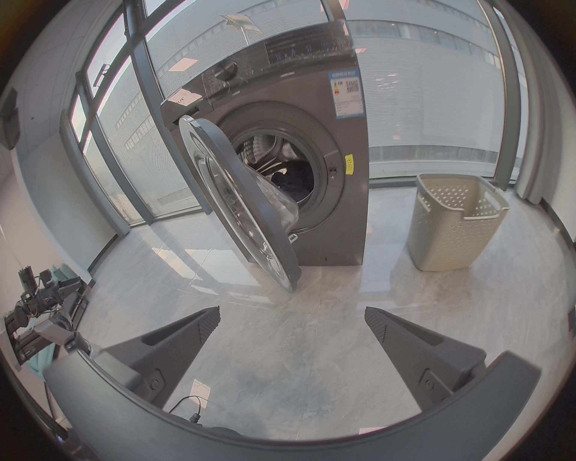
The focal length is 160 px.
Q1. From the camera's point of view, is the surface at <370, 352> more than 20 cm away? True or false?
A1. True

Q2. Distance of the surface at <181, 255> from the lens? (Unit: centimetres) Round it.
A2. The depth of the surface at <181, 255> is 113 cm.

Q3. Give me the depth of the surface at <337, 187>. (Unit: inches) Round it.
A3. The estimated depth of the surface at <337, 187> from the camera is 17 in.

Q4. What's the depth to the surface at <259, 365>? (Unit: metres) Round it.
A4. Looking through the camera, the surface at <259, 365> is about 0.46 m away.

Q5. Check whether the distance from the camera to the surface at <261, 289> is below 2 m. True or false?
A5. True

